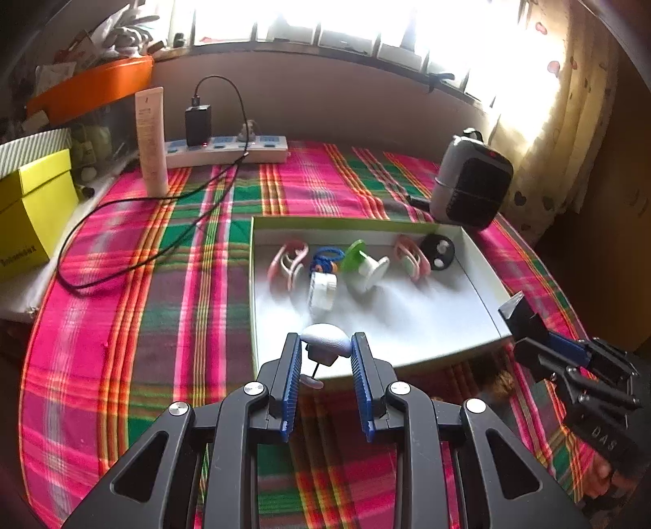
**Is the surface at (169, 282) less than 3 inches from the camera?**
No

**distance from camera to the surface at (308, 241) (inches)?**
9.5 inches

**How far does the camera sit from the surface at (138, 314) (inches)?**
6.4 inches

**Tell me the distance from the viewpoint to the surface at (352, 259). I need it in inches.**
8.4 inches

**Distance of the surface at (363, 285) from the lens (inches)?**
8.9 inches

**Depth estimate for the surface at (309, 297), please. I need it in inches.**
7.5 inches

